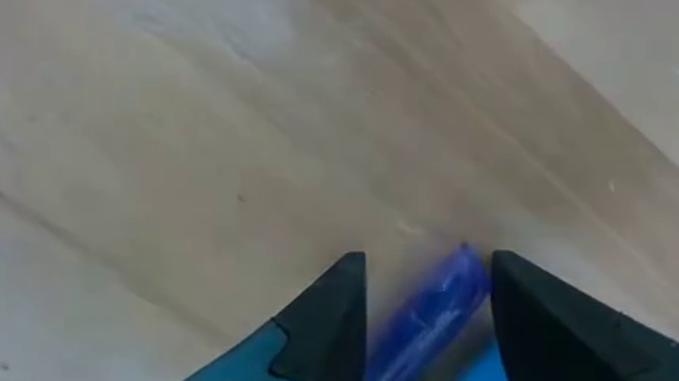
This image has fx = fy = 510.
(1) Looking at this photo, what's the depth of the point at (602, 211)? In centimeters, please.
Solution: roughly 10.6 centimeters
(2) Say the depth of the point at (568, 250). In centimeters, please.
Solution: roughly 11.0 centimeters
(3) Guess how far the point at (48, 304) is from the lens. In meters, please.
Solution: roughly 0.122 meters
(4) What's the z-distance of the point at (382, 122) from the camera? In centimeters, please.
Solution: roughly 10.3 centimeters
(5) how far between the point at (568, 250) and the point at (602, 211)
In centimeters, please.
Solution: roughly 1.1 centimeters
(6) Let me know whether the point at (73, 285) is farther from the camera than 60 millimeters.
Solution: yep
